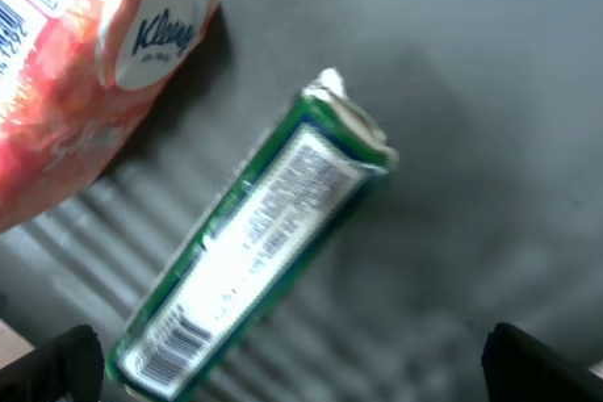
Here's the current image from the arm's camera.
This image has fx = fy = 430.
Question: If you read the photo like a line of Hebrew text, does the mint-green packet @ (x=179, y=327) come after or before the middle?
A) after B) before
Answer: A) after

Question: If someone denied that the red packet @ (x=59, y=40) is nearer the camera than the mint-green packet @ (x=179, y=327), would they be wrong or right?
A) right B) wrong
Answer: B) wrong

Question: Counting pixel rows from the top of the image, which of the mint-green packet @ (x=179, y=327) or the red packet @ (x=59, y=40) has the higher row index?
A) the mint-green packet B) the red packet
Answer: A) the mint-green packet

Question: Scanning the photo from right to left, which object comes up first: the red packet @ (x=59, y=40) or the mint-green packet @ (x=179, y=327)?
A) the red packet B) the mint-green packet
Answer: B) the mint-green packet

